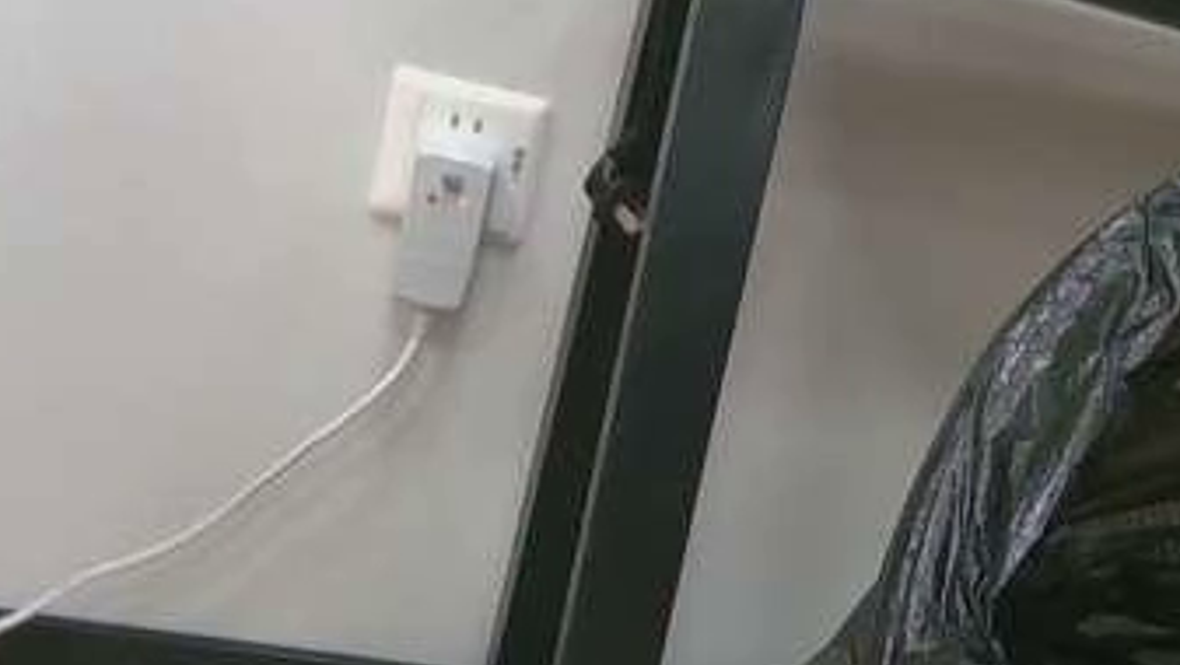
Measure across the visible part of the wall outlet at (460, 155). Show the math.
True size ≈ 8.5 cm
Opposite edges: (382, 139), (537, 171)
Size in the image = √((537 - 382)² + (171 - 139)²) = 158 px
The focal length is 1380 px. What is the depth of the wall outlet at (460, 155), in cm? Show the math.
Depth = focal length · true size / size in the image = 1380 · 8.5 / 158 = 74.2 cm
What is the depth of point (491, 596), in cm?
87.2
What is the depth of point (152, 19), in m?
0.713
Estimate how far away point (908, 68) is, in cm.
79.4
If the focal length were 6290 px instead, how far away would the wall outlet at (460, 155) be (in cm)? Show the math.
Depth = focal length · true size / size in the image = 6290 · 8.5 / 158 = 338.4 cm
